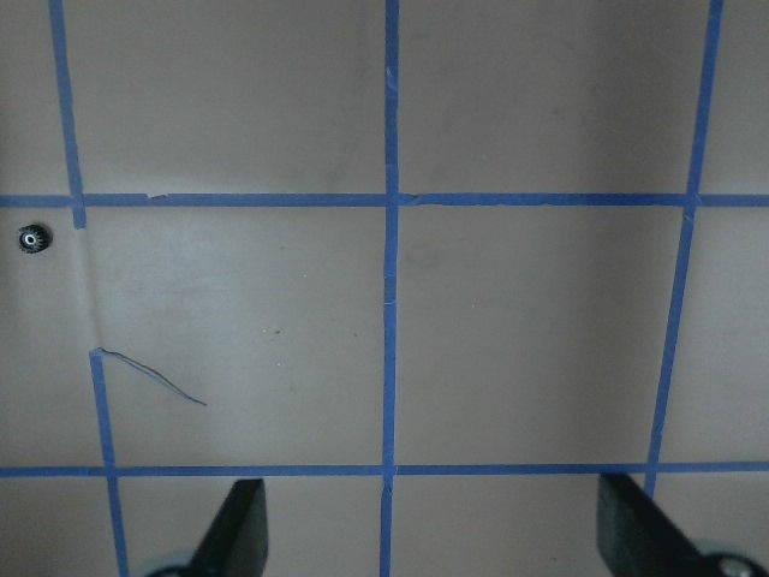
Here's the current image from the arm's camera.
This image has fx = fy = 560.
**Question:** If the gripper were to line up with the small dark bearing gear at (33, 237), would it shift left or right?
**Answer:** Left.

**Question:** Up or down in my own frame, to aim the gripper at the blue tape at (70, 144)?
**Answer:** Up.

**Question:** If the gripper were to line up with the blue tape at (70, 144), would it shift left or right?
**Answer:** Left.

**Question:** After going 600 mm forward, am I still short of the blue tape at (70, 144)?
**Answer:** Nope.

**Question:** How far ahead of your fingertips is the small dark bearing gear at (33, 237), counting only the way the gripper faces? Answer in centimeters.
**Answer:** 28.0 cm.

